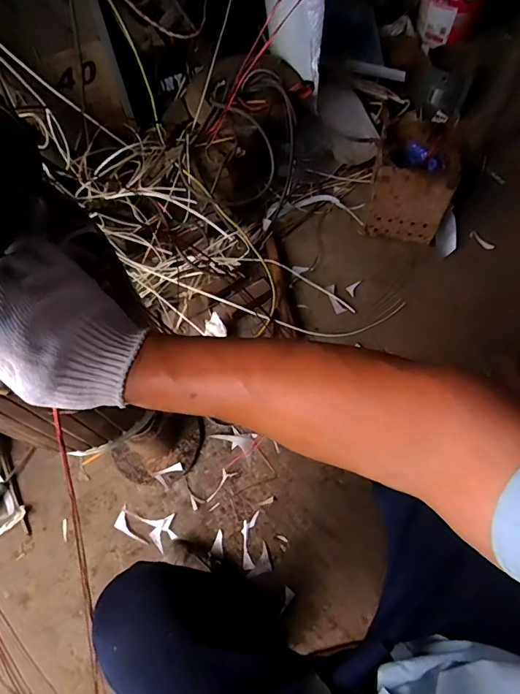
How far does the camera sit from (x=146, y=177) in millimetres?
1246

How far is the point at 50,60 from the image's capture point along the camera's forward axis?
41.29 inches

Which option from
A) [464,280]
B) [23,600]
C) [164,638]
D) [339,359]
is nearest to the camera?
[339,359]

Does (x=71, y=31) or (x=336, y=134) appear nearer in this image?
(x=71, y=31)

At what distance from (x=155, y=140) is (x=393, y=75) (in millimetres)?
844

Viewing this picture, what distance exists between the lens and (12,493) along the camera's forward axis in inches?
36.65

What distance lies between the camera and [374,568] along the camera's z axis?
827 millimetres

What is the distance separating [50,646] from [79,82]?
1.25 metres

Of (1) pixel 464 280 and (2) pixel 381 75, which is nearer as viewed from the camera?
(1) pixel 464 280

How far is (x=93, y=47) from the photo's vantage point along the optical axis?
108.1cm

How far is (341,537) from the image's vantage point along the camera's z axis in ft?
2.82

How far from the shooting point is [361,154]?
1.23 meters

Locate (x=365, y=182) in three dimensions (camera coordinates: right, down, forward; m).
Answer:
(0.302, -0.472, 1.248)

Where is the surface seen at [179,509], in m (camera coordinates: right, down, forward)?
(-0.170, 0.342, 0.917)

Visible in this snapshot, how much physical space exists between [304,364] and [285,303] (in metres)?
0.80

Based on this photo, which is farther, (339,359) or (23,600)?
(23,600)

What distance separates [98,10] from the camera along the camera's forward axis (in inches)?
39.96

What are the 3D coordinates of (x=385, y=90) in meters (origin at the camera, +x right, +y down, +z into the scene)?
(0.404, -0.826, 1.406)

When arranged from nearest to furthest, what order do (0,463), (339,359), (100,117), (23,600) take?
(339,359) → (23,600) → (0,463) → (100,117)

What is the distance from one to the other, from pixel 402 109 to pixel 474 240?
523 millimetres

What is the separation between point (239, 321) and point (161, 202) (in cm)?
36.9

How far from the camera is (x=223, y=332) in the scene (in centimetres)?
106.9

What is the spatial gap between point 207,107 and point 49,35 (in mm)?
382
